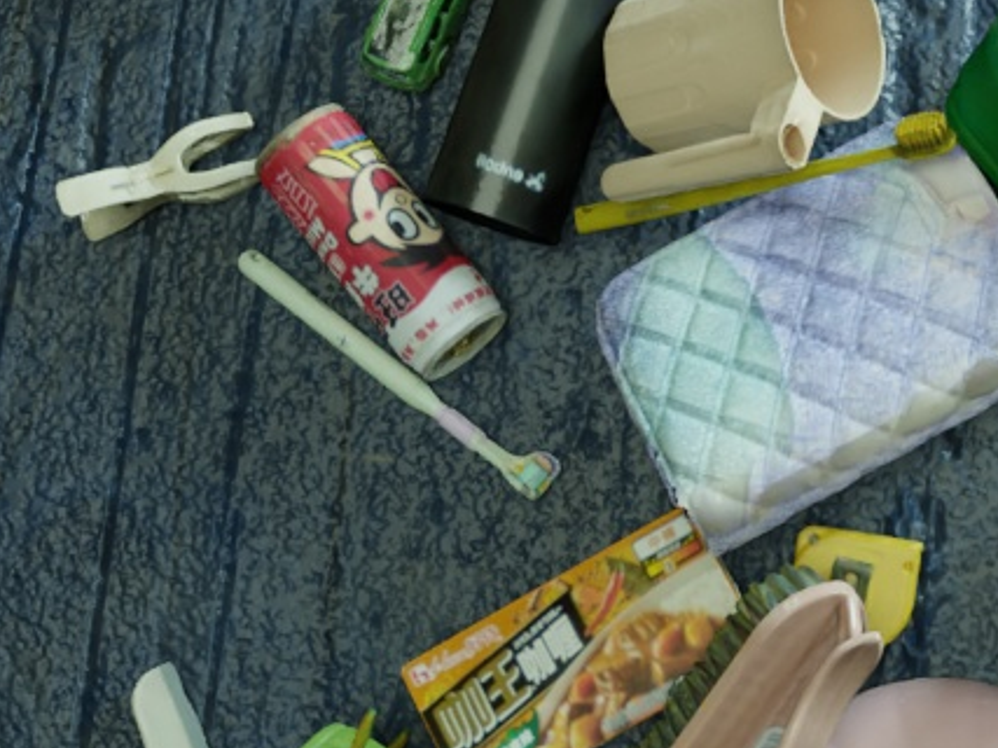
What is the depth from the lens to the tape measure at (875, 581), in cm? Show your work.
Edges: (792, 559), (919, 578)
Real span across the view ≈ 5.8 cm
Apparent span = √((919 - 792)² + (578 - 559)²) = 128 px
Focal length ≈ 2140 px
Distance = focal length · real span / apparent span = 2140 · 5.8 / 128 = 97.0 cm
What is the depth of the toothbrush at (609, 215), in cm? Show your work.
Edges: (574, 230), (950, 126)
Real span across the view ≈ 17.7 cm
Apparent span = √((950 - 574)² + (230 - 126)²) = 390 px
Distance = focal length · real span / apparent span = 2140 · 17.7 / 390 = 97.1 cm
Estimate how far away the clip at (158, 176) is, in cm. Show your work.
Edges: (56, 192), (254, 125)
Real span across the view ≈ 10.2 cm
Apparent span = √((254 - 56)² + (192 - 125)²) = 209 px
Distance = focal length · real span / apparent span = 2140 · 10.2 / 209 = 104.4 cm
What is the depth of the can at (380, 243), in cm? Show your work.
Edges: (288, 125), (474, 355)
Real span across the view ≈ 14.1 cm
Apparent span = √((474 - 288)² + (355 - 125)²) = 296 px
Distance = focal length · real span / apparent span = 2140 · 14.1 / 296 = 101.9 cm
